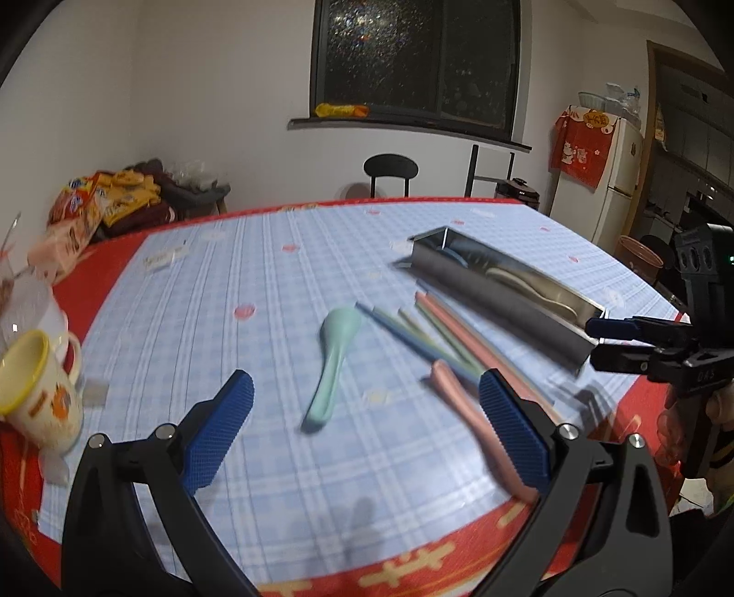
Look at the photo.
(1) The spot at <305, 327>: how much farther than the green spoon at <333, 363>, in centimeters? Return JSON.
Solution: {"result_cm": 4.0}
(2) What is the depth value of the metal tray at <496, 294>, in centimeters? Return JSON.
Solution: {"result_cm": 30.9}
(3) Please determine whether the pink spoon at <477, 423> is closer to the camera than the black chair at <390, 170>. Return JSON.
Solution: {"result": true}
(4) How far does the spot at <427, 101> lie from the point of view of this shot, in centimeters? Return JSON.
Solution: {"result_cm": 132.3}
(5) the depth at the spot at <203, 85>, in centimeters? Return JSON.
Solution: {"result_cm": 81.6}
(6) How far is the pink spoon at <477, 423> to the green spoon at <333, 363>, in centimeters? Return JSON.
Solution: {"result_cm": 13.5}
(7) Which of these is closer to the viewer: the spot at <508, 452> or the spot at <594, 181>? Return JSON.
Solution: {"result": "spot at <508, 452>"}
